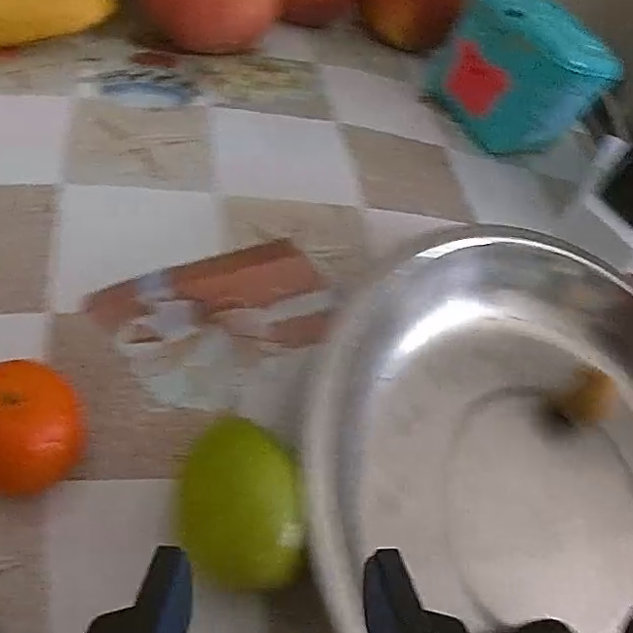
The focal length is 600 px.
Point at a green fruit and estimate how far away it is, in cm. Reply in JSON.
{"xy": [241, 500], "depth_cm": 15.9}
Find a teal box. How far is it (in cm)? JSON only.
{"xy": [517, 68], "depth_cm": 26.6}
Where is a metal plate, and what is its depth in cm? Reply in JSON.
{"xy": [436, 452], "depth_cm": 22.0}
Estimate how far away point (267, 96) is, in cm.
28.3
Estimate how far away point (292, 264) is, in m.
0.239
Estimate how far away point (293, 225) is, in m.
0.247
